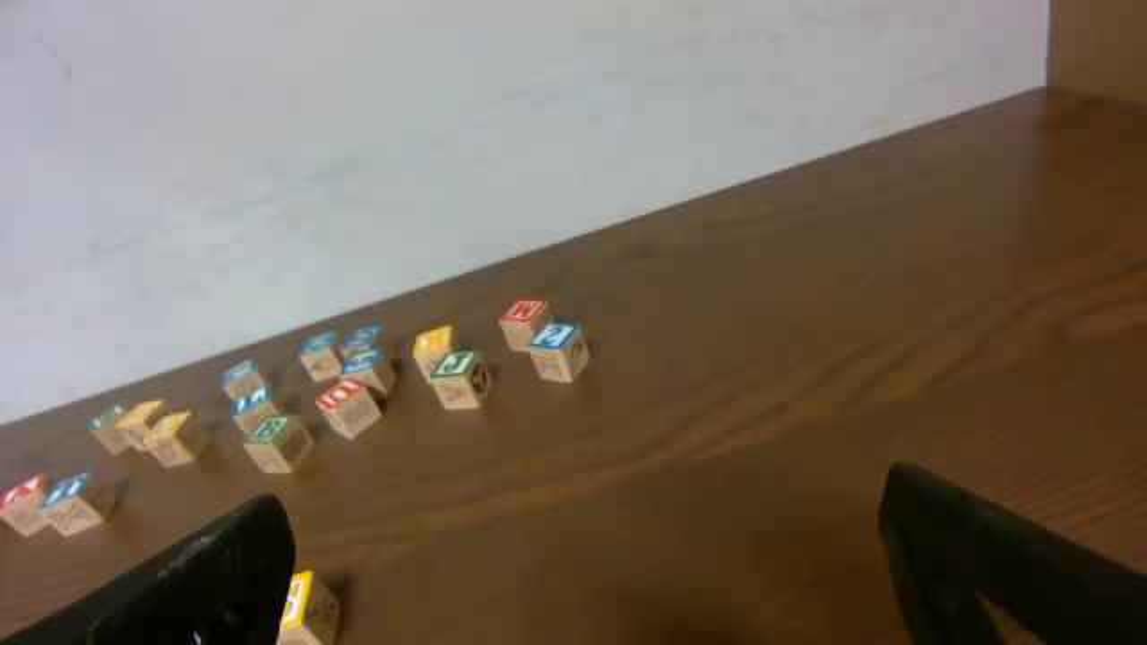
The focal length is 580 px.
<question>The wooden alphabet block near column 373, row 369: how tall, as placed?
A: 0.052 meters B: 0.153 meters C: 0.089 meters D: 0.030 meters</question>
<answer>D</answer>
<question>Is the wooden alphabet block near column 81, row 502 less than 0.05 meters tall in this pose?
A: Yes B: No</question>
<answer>A</answer>
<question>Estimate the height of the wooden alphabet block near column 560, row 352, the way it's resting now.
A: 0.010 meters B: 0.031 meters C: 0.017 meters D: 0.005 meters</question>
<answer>B</answer>
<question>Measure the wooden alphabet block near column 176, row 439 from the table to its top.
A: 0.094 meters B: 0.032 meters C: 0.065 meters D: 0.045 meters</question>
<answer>B</answer>
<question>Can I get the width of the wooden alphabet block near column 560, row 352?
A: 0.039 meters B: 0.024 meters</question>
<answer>A</answer>
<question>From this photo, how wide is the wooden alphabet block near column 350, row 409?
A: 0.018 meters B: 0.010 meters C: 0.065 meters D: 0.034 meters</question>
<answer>D</answer>
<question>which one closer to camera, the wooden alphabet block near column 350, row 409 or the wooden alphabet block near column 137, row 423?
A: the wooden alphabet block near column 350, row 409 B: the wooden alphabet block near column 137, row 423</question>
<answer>A</answer>
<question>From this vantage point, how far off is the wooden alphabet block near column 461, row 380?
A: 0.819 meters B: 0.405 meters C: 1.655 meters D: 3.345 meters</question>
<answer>B</answer>
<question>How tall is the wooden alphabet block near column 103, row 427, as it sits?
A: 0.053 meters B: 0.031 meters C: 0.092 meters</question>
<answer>B</answer>
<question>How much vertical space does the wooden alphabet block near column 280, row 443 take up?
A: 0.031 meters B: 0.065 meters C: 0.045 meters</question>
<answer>A</answer>
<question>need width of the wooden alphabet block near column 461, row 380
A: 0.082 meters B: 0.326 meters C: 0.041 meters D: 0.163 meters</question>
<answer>C</answer>
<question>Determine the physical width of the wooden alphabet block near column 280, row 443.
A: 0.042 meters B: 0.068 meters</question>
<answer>A</answer>
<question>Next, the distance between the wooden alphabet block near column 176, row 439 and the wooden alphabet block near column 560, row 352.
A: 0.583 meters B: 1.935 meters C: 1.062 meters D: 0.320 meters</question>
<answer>D</answer>
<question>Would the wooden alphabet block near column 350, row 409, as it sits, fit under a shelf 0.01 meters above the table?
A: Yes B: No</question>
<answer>B</answer>
